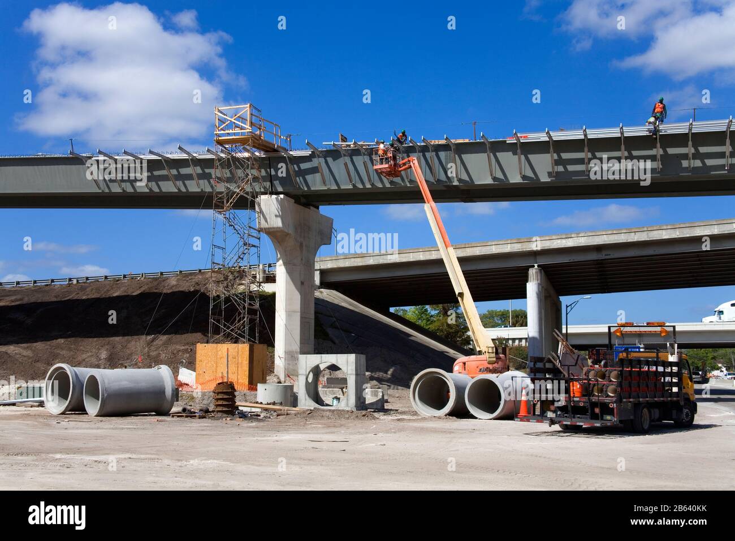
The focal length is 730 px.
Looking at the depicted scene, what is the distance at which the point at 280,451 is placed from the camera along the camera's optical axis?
1636 centimetres

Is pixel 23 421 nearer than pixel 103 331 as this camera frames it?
Yes

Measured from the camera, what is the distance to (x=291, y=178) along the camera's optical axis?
41.4m

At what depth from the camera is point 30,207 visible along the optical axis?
4528cm

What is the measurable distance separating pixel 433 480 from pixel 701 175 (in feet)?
92.7

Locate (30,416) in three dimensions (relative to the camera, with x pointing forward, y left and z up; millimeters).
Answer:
(25609, 11863, -5141)

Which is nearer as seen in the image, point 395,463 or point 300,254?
point 395,463

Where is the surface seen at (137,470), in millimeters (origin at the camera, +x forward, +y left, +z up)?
(12469, 3946, -3423)

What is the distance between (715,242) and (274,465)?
4022 cm

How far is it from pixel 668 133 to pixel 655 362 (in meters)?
15.9

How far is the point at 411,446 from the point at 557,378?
564 cm

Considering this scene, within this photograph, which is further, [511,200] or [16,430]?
[511,200]

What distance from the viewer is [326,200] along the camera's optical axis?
143 feet

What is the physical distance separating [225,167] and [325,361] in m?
15.4

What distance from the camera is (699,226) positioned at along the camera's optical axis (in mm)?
45812

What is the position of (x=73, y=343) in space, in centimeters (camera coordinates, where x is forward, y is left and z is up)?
(4812, 1942, -484)

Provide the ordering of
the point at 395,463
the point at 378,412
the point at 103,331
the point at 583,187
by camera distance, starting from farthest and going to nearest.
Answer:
the point at 103,331 → the point at 583,187 → the point at 378,412 → the point at 395,463

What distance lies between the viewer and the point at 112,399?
83.7 feet

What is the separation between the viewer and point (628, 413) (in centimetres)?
2098

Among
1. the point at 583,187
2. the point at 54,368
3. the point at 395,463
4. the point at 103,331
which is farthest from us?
the point at 103,331

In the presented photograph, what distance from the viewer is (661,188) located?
3666cm

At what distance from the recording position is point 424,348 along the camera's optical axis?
57188mm

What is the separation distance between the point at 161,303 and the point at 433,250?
2030cm
